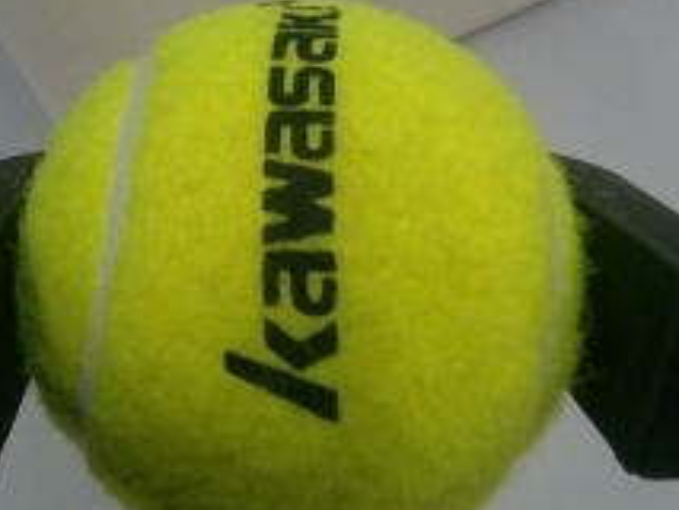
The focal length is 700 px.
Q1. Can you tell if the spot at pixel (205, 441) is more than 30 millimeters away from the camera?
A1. Yes.

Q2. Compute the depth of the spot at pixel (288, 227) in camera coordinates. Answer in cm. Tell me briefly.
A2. The camera sees the spot at pixel (288, 227) at a depth of 6.6 centimeters.

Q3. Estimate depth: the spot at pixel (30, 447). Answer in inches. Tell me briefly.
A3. Along the camera's viewing axis, the spot at pixel (30, 447) is 7.4 inches out.

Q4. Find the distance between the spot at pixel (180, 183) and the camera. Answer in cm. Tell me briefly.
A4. From where the picture was taken, the spot at pixel (180, 183) is about 6.7 centimeters away.

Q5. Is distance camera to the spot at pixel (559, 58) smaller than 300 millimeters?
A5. Yes.

